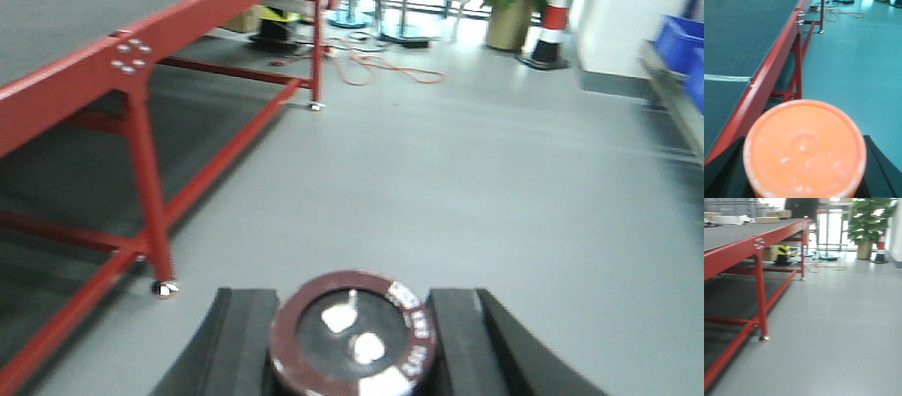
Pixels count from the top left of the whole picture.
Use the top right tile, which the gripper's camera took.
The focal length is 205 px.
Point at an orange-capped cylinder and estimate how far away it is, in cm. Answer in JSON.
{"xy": [804, 147], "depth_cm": 9.3}
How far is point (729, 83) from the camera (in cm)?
64.3
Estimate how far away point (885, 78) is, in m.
1.856
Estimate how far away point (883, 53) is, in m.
2.164
